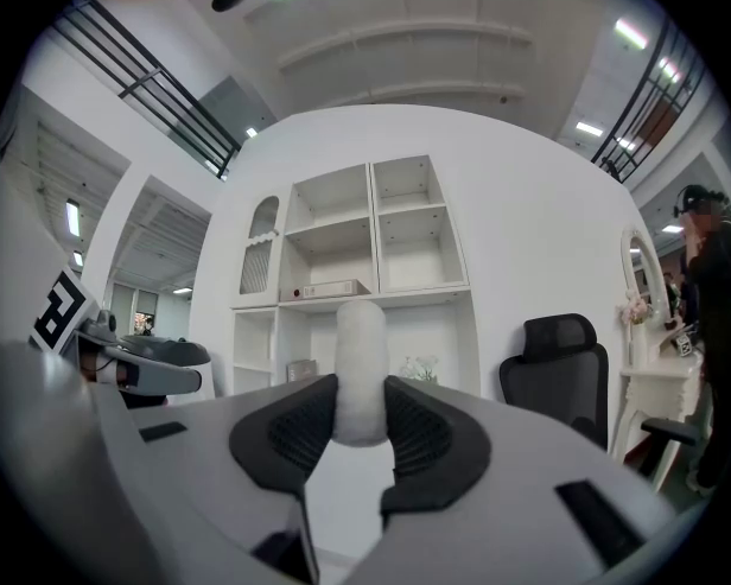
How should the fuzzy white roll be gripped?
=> Gently, so it isn't crushed
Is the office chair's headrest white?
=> No, it's black
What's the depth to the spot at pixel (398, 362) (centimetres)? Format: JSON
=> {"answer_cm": 77.1}
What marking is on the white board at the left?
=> A black-and-white square marker pattern
